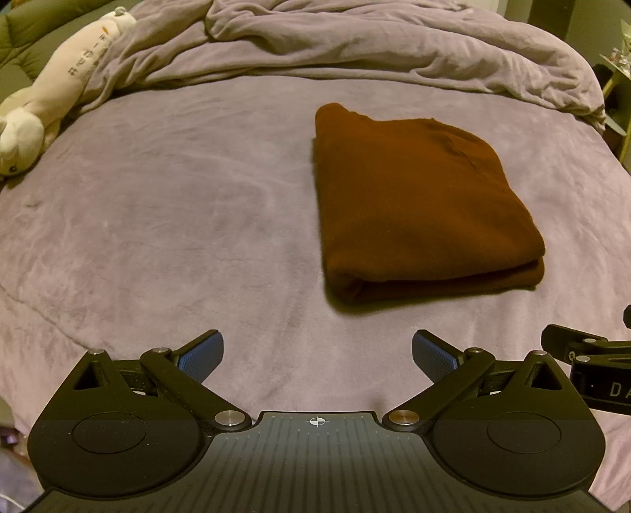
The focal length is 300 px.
Taking depth into account, pixel 316,272 and pixel 215,133 are 29.0 centimeters apart.
For pixel 268,124 versus pixel 316,272, the deeper object is pixel 268,124.
The image puts pixel 243,289 at a depth of 25.4 centimeters.
The image puts pixel 277,303 at a depth of 24.5 centimeters.
Out of pixel 215,133 and pixel 107,373, the one further from the camera is pixel 215,133.
From the lens, pixel 252,104 is about 44.3 centimeters away.
Pixel 252,104 and pixel 107,373 are 48.2 centimeters apart.
